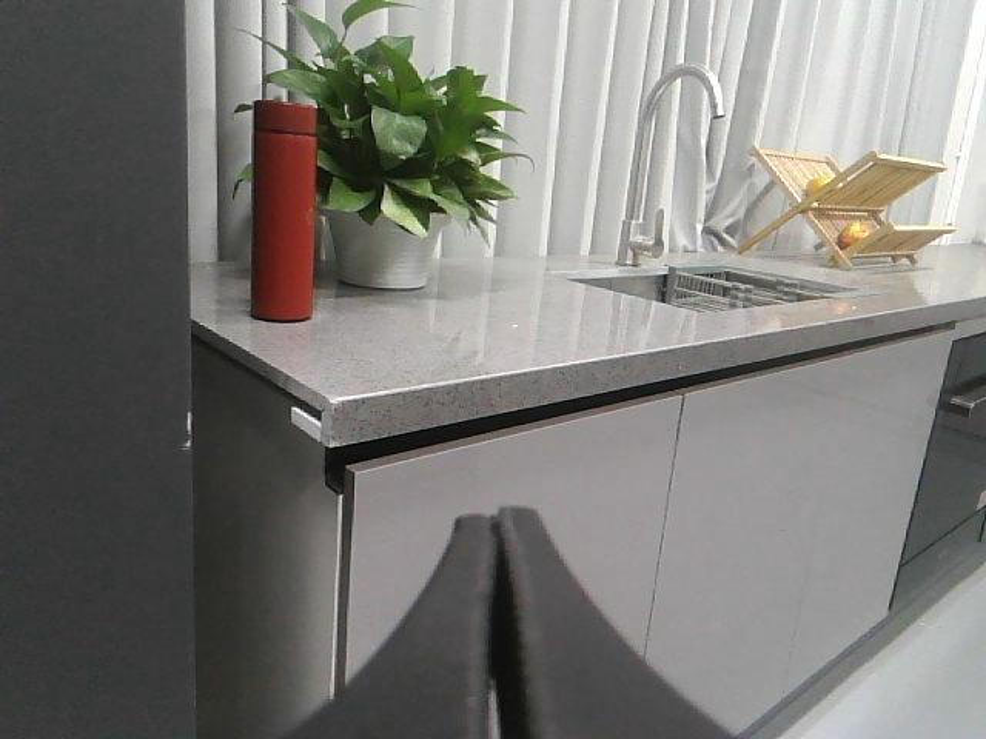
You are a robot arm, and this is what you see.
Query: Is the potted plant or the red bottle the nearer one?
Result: the red bottle
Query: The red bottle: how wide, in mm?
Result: 64 mm
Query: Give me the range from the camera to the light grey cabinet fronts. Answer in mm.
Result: 868 mm
